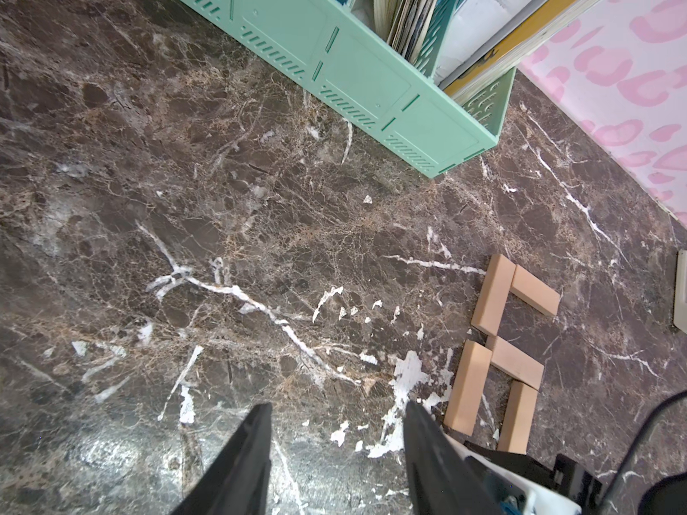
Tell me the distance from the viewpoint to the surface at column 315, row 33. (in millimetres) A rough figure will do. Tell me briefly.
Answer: About 226 millimetres from the camera.
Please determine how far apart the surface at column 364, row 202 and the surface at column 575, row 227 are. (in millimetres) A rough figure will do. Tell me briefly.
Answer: About 362 millimetres.
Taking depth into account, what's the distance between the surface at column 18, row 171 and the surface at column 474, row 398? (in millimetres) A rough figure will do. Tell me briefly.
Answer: 435 millimetres
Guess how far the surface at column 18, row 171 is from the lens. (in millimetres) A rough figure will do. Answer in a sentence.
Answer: I'd say 193 millimetres.
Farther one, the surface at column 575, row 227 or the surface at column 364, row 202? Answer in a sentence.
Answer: The more distant is the surface at column 575, row 227.
